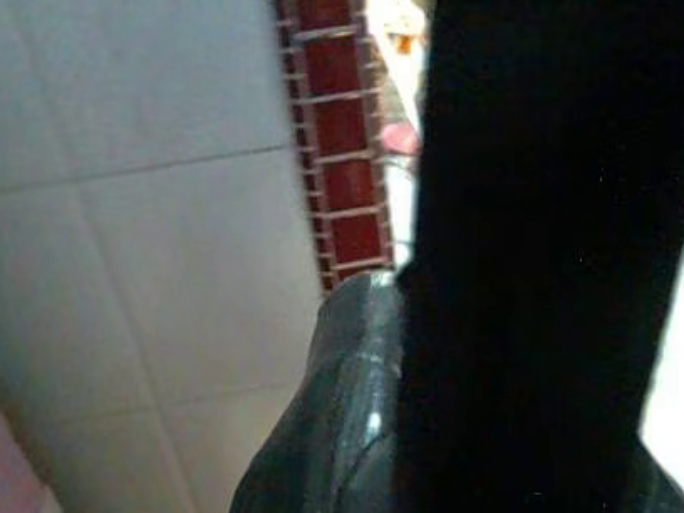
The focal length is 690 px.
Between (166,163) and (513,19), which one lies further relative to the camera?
(166,163)

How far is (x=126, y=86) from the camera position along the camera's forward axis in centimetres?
52.1

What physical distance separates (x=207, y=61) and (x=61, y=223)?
7.02 inches

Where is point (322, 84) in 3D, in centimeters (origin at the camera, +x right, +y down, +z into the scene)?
(-1.4, -12.9, 52.6)

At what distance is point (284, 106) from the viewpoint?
53.3 centimetres

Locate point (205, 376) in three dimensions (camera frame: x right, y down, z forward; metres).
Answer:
(-0.127, 0.111, 0.644)

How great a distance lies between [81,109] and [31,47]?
0.050 m

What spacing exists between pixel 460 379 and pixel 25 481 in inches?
21.51

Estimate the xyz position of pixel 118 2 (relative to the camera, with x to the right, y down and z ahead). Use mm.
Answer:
(-153, -174, 496)

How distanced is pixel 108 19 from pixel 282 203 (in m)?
0.180

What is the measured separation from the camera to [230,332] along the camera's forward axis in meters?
0.623

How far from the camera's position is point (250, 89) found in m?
0.526

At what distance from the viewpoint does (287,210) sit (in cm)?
57.1

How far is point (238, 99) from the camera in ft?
1.736

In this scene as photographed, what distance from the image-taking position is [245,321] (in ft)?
2.028

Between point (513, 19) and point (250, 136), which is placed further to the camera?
point (250, 136)

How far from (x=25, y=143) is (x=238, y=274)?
0.616 ft

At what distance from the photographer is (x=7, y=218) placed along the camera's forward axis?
22.10 inches

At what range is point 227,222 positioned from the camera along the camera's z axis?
1.881 feet
